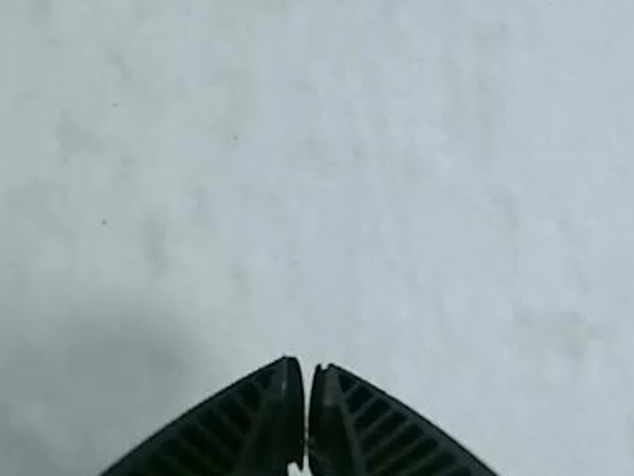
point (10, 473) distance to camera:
6 in
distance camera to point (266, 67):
8 in
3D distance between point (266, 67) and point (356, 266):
2 in
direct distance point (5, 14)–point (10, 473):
4 in
